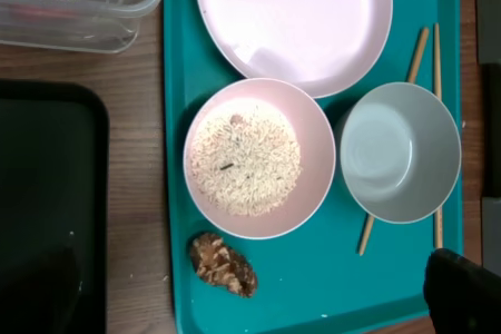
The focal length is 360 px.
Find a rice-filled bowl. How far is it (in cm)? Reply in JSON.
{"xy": [258, 146], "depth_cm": 29.8}
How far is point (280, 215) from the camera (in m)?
0.29
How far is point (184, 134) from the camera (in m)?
0.29
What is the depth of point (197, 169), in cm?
28.3
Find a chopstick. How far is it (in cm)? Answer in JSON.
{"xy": [424, 31], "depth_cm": 37.5}
